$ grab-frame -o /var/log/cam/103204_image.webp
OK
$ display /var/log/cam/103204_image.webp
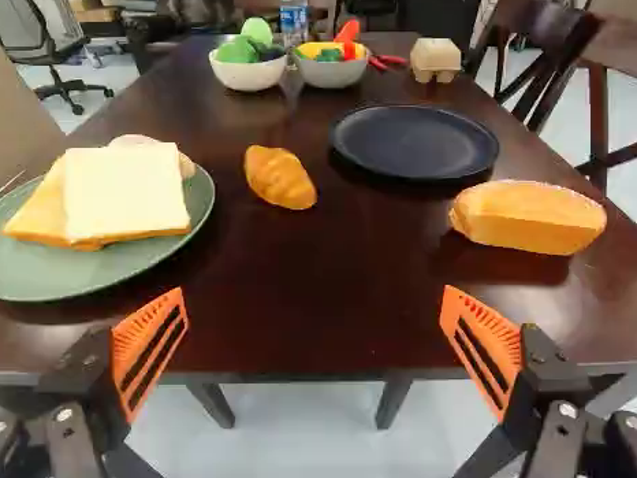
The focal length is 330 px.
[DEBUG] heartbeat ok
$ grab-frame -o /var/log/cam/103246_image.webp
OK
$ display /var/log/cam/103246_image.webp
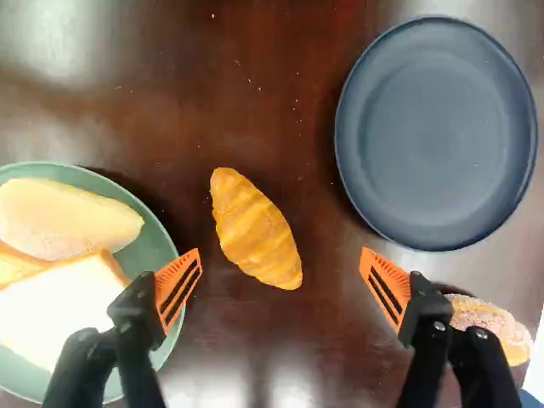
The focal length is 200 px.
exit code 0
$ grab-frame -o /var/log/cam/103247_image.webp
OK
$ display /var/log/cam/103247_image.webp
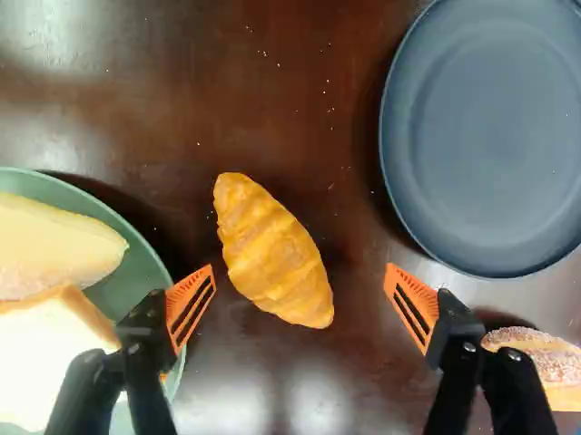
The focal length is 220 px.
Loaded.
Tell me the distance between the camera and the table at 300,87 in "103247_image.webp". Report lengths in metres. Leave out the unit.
0.171
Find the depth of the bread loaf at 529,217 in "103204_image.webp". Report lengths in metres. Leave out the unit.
0.311
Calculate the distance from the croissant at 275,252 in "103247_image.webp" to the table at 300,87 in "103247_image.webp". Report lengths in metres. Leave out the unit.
0.131
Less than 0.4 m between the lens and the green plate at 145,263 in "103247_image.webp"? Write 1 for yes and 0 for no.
1
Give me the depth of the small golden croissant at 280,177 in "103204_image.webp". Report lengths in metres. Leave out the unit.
0.384
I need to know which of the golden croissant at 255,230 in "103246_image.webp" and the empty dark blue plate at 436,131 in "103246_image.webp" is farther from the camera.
empty dark blue plate
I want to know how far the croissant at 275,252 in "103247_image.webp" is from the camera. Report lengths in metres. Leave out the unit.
0.144
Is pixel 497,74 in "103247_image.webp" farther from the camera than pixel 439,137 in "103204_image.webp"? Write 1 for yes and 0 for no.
0
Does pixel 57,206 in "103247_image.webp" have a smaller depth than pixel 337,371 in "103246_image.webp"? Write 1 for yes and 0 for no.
1
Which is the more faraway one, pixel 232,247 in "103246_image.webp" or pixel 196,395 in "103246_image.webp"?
pixel 196,395 in "103246_image.webp"
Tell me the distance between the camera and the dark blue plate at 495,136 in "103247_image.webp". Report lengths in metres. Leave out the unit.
0.188
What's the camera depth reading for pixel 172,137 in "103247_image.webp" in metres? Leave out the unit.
0.167
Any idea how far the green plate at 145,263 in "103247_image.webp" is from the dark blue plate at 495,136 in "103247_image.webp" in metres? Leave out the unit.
0.312
